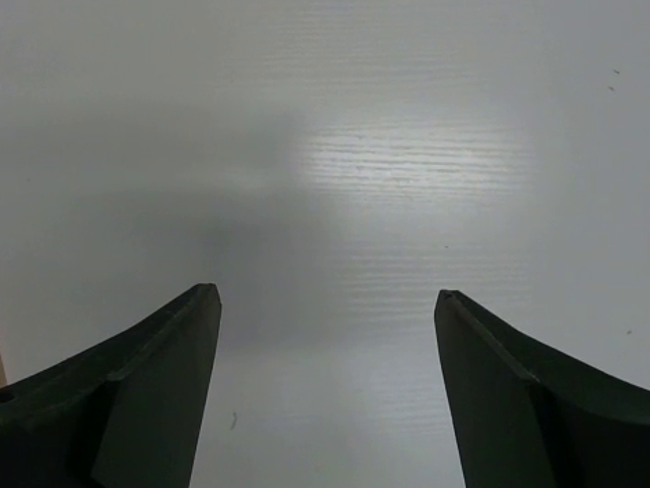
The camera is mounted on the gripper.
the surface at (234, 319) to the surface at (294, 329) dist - 36 millimeters
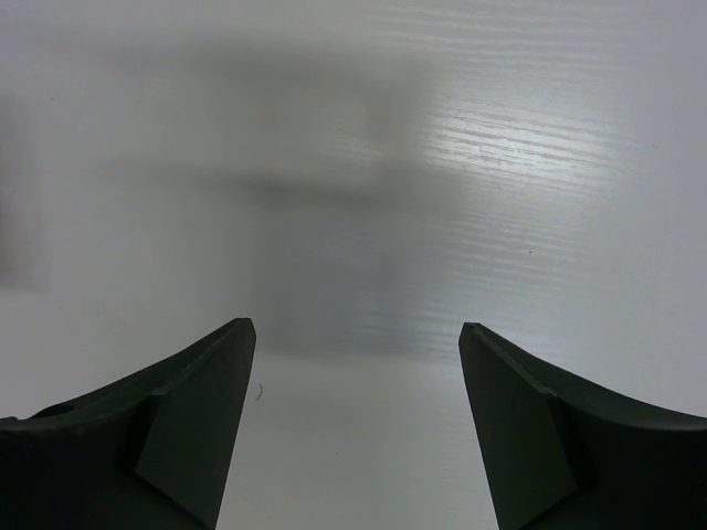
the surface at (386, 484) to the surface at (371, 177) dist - 178 millimeters
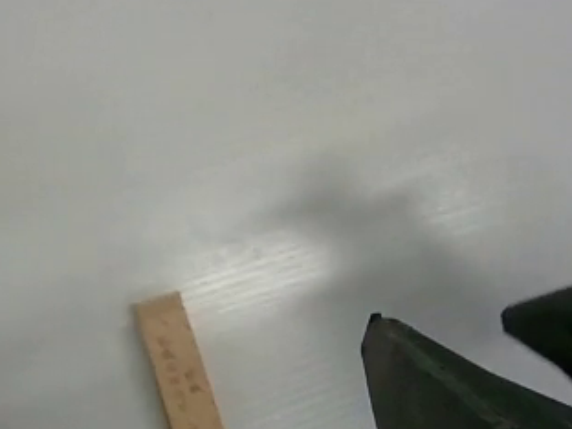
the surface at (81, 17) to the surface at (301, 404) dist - 243 millimeters
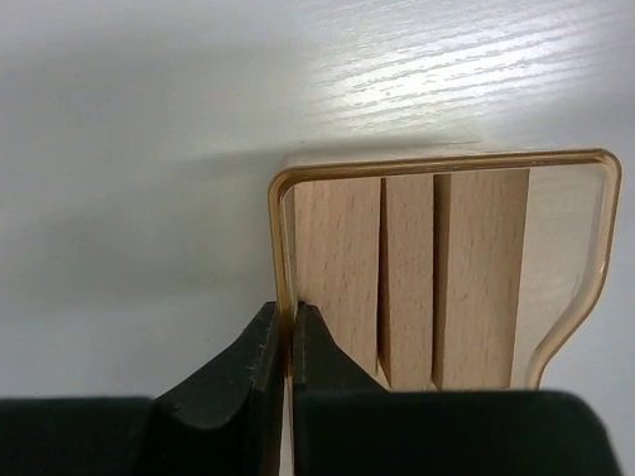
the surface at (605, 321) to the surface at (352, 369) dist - 148 millimeters
